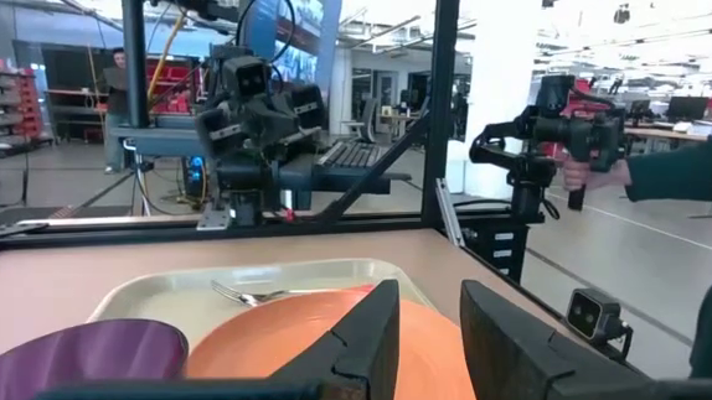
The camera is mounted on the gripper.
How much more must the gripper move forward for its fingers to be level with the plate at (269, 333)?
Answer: 24.3 cm
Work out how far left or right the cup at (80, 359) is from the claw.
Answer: left by 17.7 cm
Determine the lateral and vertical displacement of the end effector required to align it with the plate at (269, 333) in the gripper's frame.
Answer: left by 13.5 cm / down by 18.2 cm
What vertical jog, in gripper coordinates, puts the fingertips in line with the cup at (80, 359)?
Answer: down by 8.3 cm
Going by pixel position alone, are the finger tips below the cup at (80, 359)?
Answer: no
